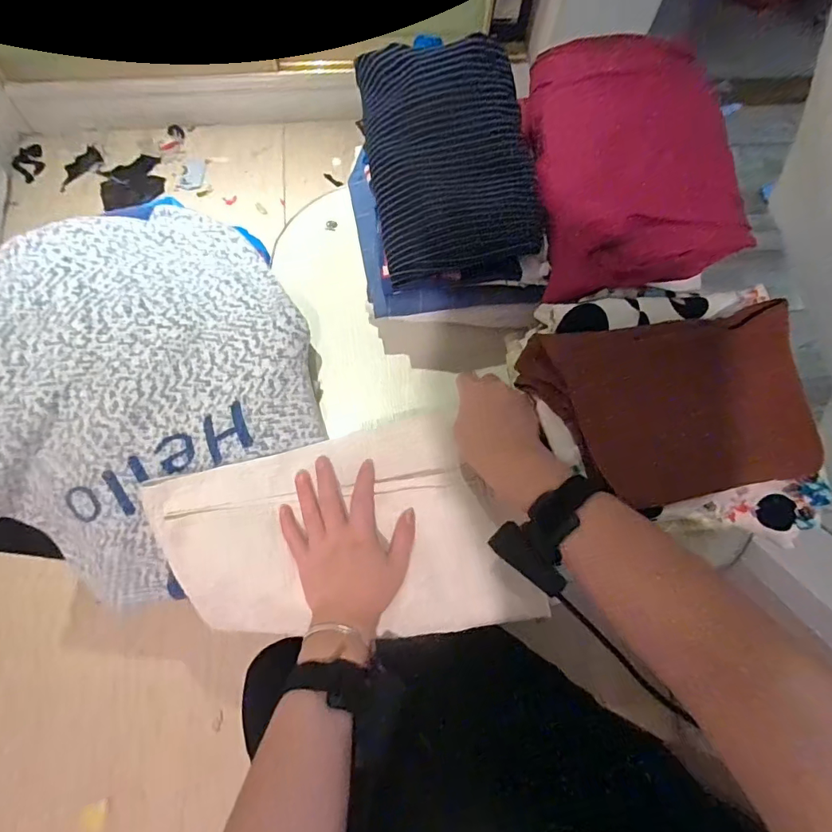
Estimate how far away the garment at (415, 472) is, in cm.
48.0
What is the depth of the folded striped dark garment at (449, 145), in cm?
48.2
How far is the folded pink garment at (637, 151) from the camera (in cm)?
46.0
